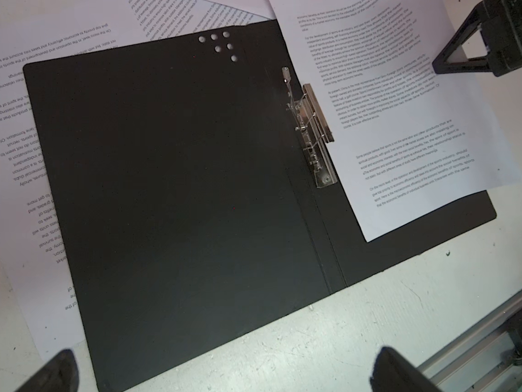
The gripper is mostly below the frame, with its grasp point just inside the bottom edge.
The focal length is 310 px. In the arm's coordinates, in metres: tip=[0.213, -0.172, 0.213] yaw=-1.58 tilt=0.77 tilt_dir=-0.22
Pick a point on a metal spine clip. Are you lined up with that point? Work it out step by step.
Metal spine clip: at (312, 128)
Where the gripper would land if it went straight down: (174, 318)
Error right in the image ≈ 0.154 m
Error up in the image ≈ 0.193 m
Image right, in the arm's axes = (cos(yaw), sin(yaw)) = (cos(-1.58), sin(-1.58)) = (-0.009, -1.000)
Image up, in the arm's axes = (-sin(yaw), cos(yaw)) = (1.000, -0.009)
Move = error right × image right + error up × image up = 0.154 × (-0.009, -1.000) + 0.193 × (1.000, -0.009) = (0.192, -0.156) m
Target = tip + move = (0.213, -0.172) + (0.192, -0.156) = (0.405, -0.328) m
Distance to move = √(0.192² + (-0.156)²) = 0.247 m
Lined up (within 0.02 m)? 0.247 ≥ 0.02, so no
